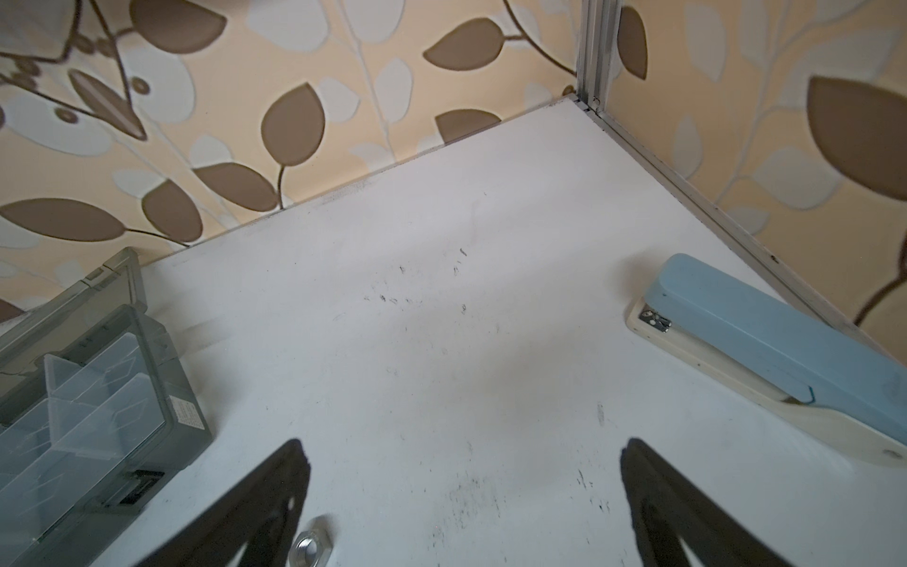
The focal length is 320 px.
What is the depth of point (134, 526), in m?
0.270
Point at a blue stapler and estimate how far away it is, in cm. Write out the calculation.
Pixel: (801, 369)
Opposite edges: (759, 404), (809, 316)
Size in the image = sqrt((809 - 759)^2 + (404 - 316)^2) = 101 px
Physical size: about 6.3 cm
Depth = focal length * physical size / size in the image = 320 * 6.3 / 101 = 20.0 cm
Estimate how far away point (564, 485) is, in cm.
21.8
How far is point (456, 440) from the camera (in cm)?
24.9
